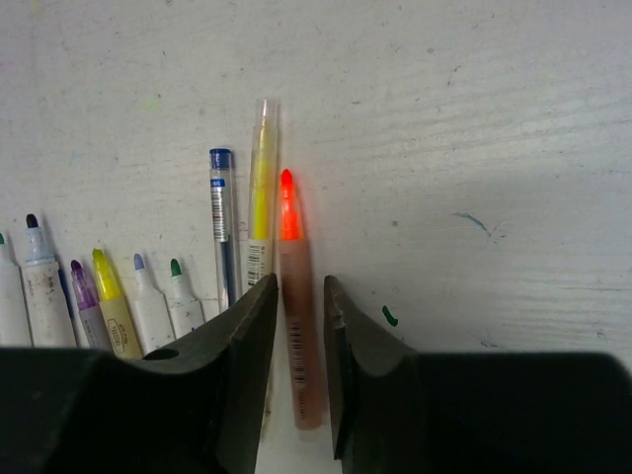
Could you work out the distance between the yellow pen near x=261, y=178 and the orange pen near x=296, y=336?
The segment joining the yellow pen near x=261, y=178 and the orange pen near x=296, y=336 has a length of 2.5 inches.
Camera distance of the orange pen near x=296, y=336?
The orange pen near x=296, y=336 appears at a camera distance of 6.1 inches.
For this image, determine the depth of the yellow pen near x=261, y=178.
The depth of the yellow pen near x=261, y=178 is 5.8 inches.
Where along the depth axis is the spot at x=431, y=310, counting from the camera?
In this image, the depth of the spot at x=431, y=310 is roughly 5.4 inches.
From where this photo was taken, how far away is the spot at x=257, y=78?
Seen from the camera, the spot at x=257, y=78 lies at a depth of 5.9 inches.
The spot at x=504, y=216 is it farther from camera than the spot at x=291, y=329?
no
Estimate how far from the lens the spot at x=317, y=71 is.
From the viewpoint of this photo, the spot at x=317, y=71 is 5.6 inches away.
